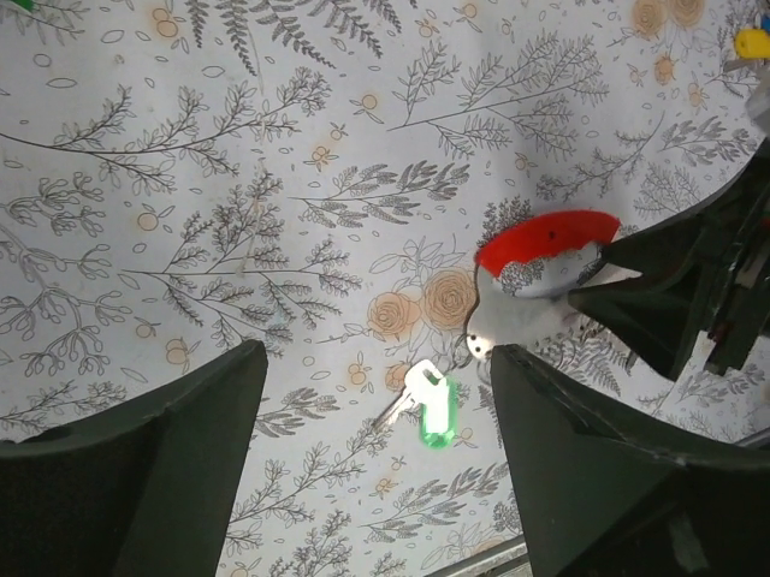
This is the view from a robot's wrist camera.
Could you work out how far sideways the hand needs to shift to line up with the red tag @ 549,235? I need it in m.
Right 0.112 m
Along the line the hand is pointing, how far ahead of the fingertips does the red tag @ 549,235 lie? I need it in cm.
14.9 cm
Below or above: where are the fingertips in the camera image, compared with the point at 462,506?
Above
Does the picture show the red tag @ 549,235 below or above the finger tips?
Above
